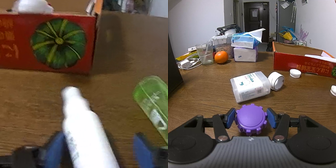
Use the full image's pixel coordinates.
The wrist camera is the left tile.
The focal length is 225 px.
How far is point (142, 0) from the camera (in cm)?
181.1
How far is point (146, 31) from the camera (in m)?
0.395
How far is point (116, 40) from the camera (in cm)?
34.5
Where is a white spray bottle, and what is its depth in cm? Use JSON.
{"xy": [89, 144], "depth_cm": 12.5}
